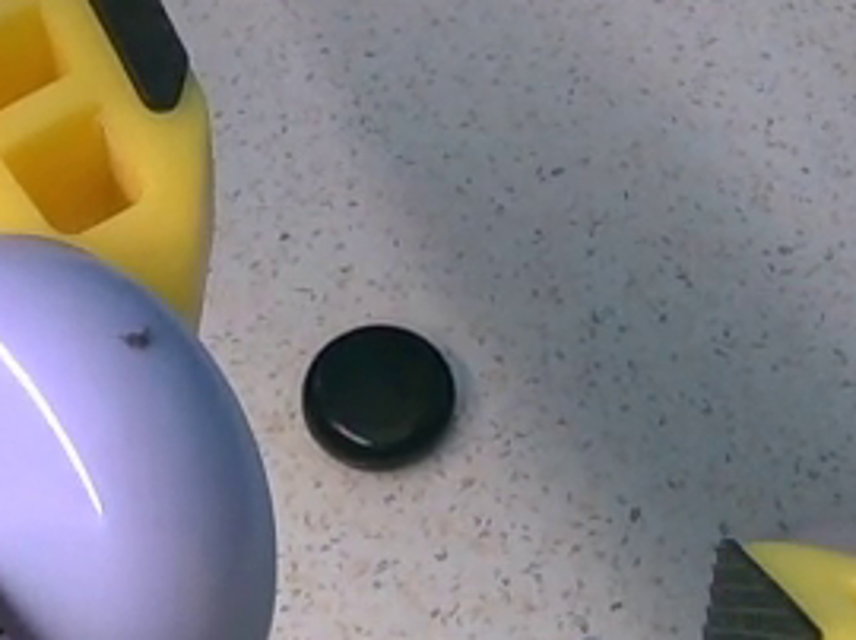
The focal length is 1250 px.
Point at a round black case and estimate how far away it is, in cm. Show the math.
Position in the image: (382, 394)
Edge pixels: (302, 397), (454, 397)
Size in pixels = 454 - 302 = 152 px
Real size: about 4.8 cm
Distance from the camera = focal length * real size / size in pixels = 1250 * 4.8 / 152 = 39.5 cm
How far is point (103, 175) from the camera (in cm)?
12.2
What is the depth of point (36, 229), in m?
0.116
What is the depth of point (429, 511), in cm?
38.4
